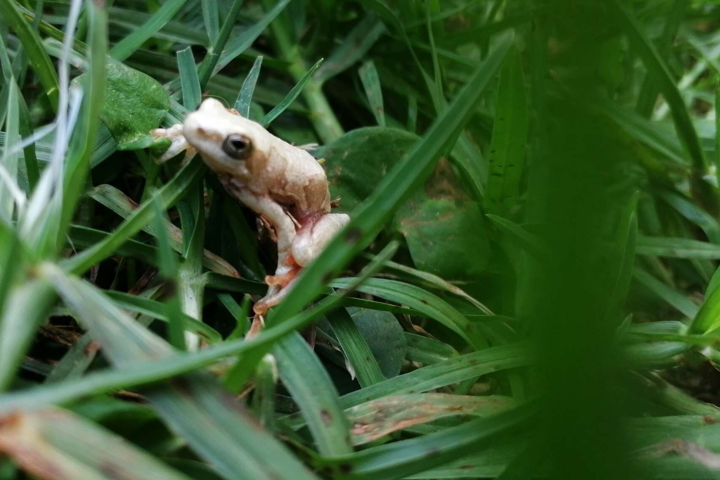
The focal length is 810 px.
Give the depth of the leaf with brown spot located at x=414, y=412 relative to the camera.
8.0 cm
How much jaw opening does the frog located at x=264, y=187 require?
1.0 cm
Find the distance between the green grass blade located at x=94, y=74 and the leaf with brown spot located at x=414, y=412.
4.5 cm
